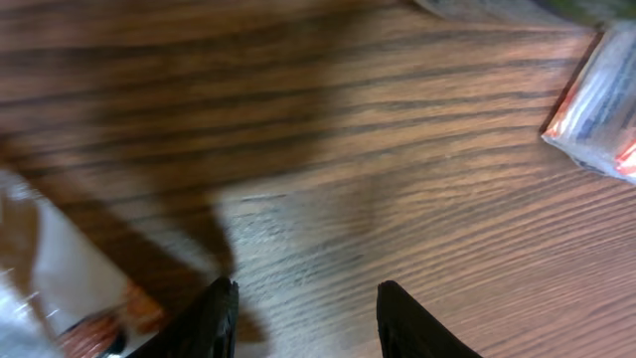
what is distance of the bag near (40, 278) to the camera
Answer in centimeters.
about 7.3 centimeters
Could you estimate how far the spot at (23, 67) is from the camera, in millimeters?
about 67 millimeters
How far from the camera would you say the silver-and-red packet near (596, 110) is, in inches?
about 4.0 inches
